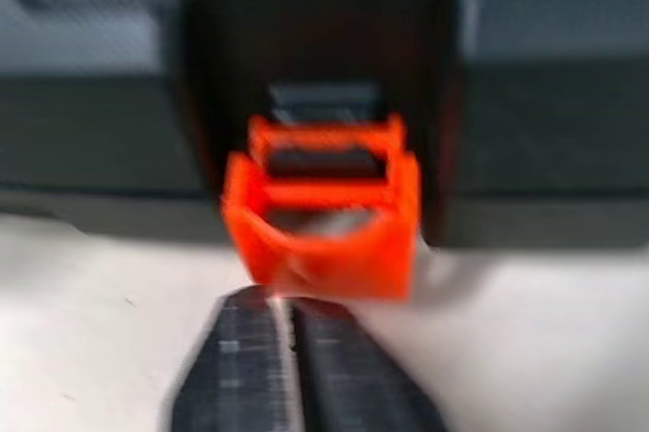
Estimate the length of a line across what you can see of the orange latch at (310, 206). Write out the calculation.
Real size ≈ 2.9 cm
Opposite edges: (223, 206), (419, 206)
Apparent size = 419 - 223 = 196 px
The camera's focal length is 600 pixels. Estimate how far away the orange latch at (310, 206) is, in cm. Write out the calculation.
Distance = focal length * real size / apparent size = 600 * 2.9 / 196 = 8.9 cm
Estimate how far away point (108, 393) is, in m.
0.116
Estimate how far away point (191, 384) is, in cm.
7.2
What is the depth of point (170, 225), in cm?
11.8
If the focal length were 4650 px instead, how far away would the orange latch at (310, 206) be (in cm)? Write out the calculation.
Distance = focal length * real size / apparent size = 4650 * 2.9 / 196 = 68.8 cm
